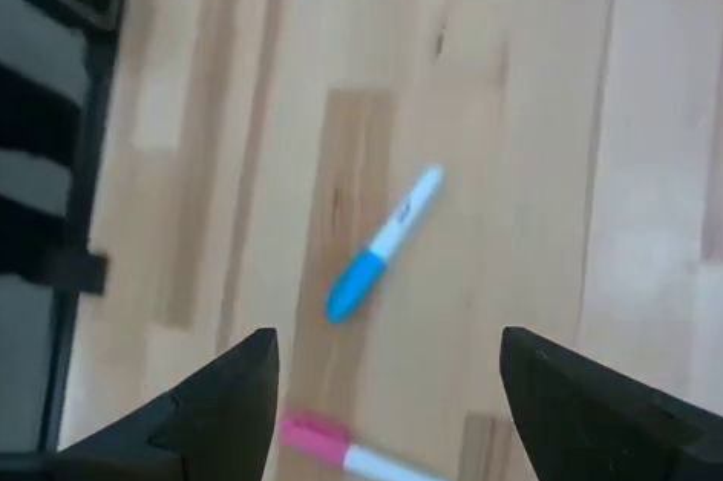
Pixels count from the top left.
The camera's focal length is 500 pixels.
[request] To reach the pink-capped marker at (317, 437), how far do I go left or right, up or down, forward or back?
A. right by 22 mm, then up by 109 mm, then forward by 98 mm B. left by 22 mm, then down by 109 mm, then forward by 98 mm C. right by 22 mm, then down by 109 mm, then forward by 98 mm D. left by 22 mm, then up by 109 mm, then forward by 98 mm
[reply] B.
